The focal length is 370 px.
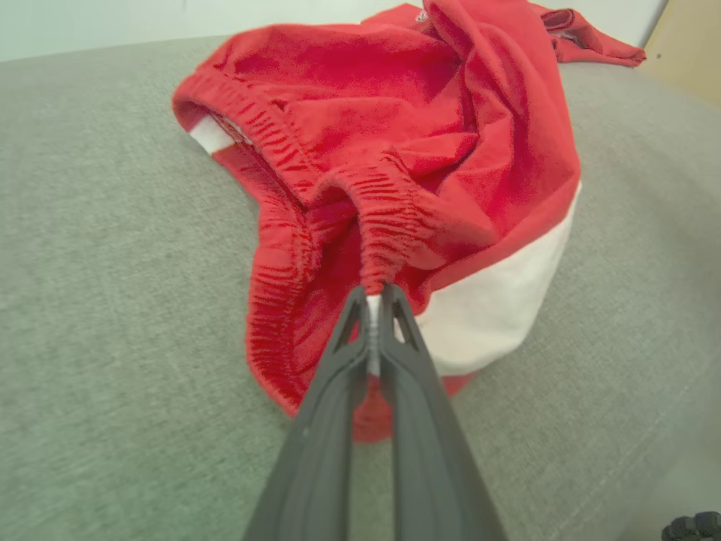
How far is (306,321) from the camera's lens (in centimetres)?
13.8

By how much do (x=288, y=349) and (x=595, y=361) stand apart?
0.133 metres

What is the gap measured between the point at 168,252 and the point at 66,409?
0.065m

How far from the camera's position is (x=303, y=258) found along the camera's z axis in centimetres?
13.8

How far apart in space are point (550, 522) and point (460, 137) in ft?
0.547

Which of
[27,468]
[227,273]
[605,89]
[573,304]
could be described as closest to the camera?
[27,468]

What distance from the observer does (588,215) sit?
0.708 feet

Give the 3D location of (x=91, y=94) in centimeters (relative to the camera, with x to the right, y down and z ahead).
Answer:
(-16.0, -10.5, 21.7)

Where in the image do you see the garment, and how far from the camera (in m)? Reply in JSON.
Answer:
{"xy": [414, 128], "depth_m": 0.195}

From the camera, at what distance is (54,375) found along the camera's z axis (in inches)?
4.47

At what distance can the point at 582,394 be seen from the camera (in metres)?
0.145

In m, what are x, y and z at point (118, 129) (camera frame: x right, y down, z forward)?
(-0.128, -0.075, 0.194)

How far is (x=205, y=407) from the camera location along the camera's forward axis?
116mm

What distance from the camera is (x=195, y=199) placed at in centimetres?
16.8

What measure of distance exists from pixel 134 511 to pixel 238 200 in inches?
4.91

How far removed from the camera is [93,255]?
142mm

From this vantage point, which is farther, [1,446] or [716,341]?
[716,341]

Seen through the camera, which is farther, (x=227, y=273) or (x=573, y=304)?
(x=573, y=304)
